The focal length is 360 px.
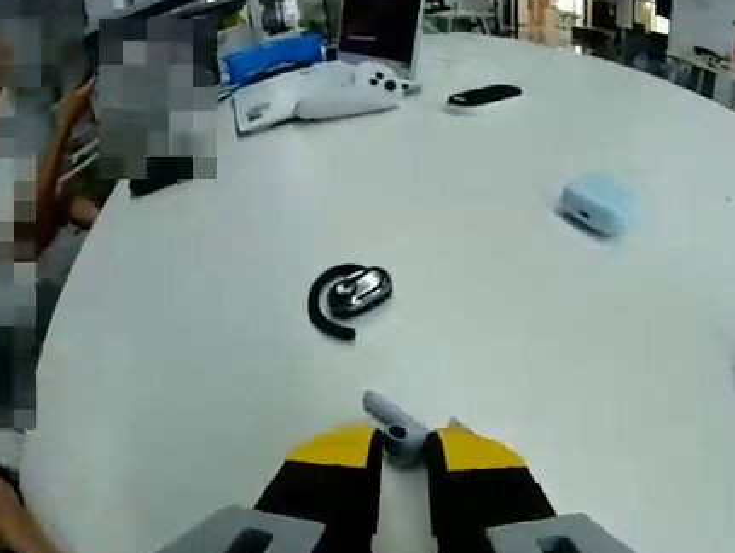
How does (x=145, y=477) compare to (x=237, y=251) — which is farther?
(x=237, y=251)

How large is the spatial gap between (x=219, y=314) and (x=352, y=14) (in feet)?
2.148

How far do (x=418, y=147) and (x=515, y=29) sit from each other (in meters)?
5.793

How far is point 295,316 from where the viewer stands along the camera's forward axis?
178mm

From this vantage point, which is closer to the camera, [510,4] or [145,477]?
[145,477]

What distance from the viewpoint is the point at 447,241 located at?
8.06 inches

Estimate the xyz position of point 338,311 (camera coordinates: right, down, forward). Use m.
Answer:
(-0.014, 0.016, 0.169)

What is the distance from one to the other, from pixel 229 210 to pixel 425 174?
0.158 meters

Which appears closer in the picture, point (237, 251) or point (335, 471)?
point (335, 471)

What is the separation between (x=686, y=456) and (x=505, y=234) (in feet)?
0.519

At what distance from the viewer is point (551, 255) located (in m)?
0.183

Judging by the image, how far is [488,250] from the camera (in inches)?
7.63

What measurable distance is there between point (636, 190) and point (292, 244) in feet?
0.866

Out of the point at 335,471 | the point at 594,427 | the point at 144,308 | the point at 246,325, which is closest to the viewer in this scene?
the point at 335,471

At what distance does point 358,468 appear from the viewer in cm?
8.1

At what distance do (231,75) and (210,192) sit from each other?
730 mm

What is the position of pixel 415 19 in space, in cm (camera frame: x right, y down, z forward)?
(5.3, -33.9, 38.6)

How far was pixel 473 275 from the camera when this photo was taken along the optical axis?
0.596 ft

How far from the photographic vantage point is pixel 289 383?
0.150 metres

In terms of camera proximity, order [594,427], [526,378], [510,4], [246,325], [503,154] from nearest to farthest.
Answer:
[594,427]
[526,378]
[246,325]
[503,154]
[510,4]

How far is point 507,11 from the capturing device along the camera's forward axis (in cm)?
409.5

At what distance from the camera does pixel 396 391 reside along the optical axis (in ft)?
0.460

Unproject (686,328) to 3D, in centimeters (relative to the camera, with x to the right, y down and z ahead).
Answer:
(16.0, 2.9, 12.8)
